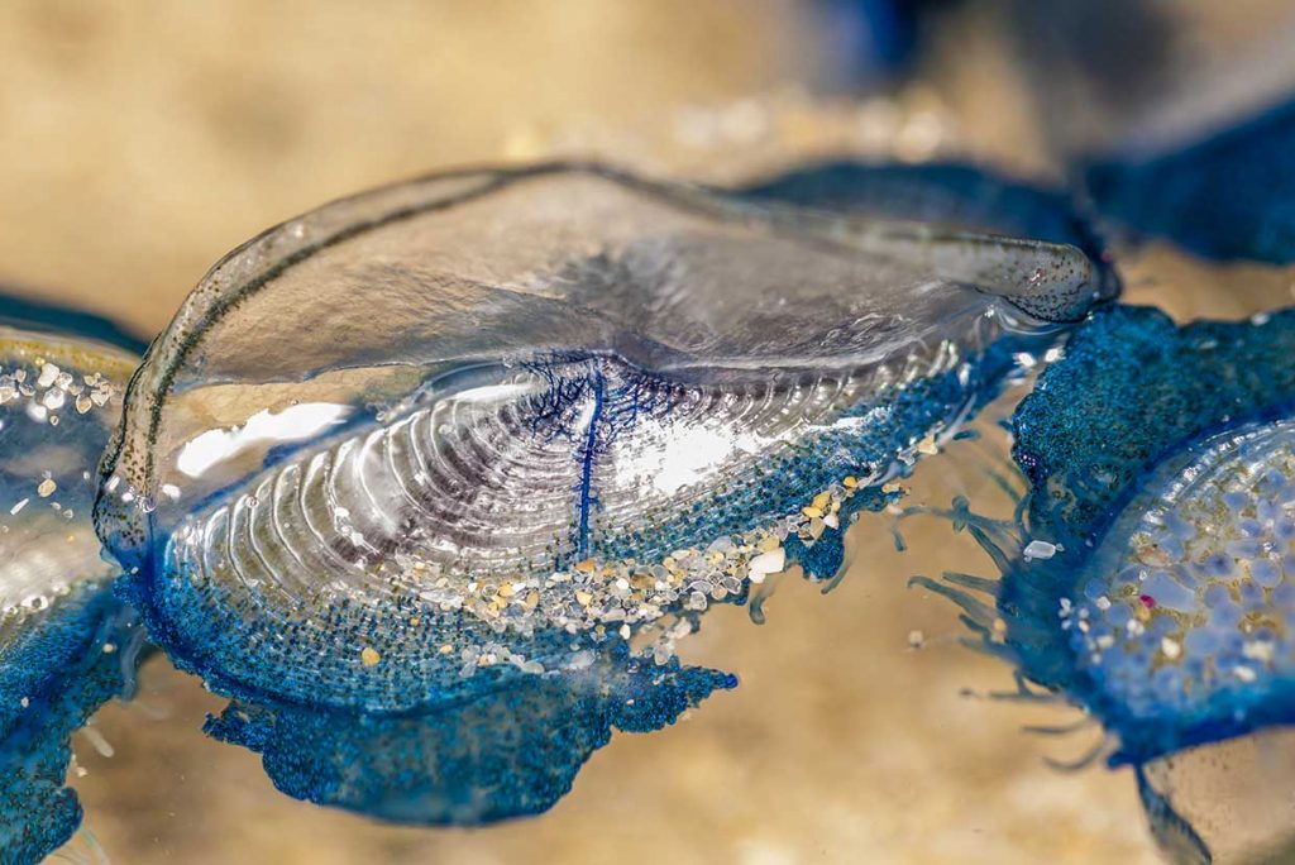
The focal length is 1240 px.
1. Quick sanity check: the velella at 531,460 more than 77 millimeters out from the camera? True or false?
False.
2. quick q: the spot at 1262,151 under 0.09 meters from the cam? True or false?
True.
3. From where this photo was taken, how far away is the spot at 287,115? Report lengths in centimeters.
6.1
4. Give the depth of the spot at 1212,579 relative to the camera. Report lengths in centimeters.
4.8
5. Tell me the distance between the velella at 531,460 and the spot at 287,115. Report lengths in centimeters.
2.3
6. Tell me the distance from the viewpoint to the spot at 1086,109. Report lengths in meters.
0.060
